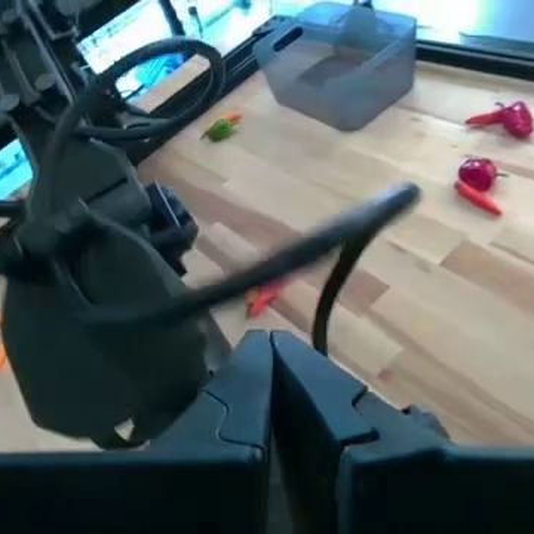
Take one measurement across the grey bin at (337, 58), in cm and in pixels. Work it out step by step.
True size ≈ 22.0 cm
Opposite edges: (256, 55), (413, 76)
Size in pixels = √((413 − 256)² + (76 − 55)²) = 158 px
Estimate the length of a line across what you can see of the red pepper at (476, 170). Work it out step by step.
True size ≈ 3.4 cm
Opposite edges: (463, 164), (495, 180)
Size in pixels = √((495 − 463)² + (180 − 164)²) = 36 px
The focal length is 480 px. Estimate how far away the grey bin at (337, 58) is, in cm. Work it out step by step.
Distance from the camera = focal length × true size / size in pixels = 480 × 22.0 / 158 = 66.8 cm
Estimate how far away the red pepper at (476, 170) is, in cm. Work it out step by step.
Distance from the camera = focal length × true size / size in pixels = 480 × 3.4 / 36 = 45.3 cm
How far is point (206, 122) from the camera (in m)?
0.755
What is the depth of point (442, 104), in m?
0.586
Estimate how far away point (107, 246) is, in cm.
15.8
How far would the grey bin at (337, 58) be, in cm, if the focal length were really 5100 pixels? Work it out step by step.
Distance from the camera = focal length × true size / size in pixels = 5100 × 22.0 / 158 = 710.1 cm
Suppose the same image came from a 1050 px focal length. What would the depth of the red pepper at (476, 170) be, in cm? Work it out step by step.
Distance from the camera = focal length × true size / size in pixels = 1050 × 3.4 / 36 = 99.2 cm
